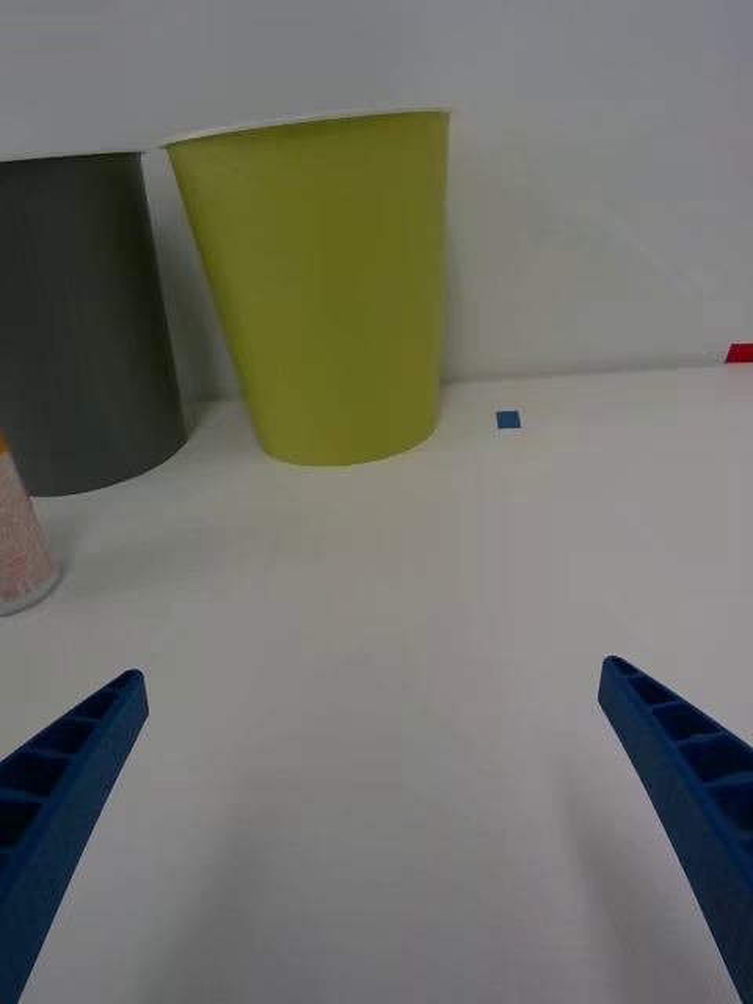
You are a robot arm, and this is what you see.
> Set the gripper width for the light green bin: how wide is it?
about 16.7 cm
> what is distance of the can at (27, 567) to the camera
about 34.5 cm
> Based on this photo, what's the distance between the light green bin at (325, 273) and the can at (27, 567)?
about 25.3 cm
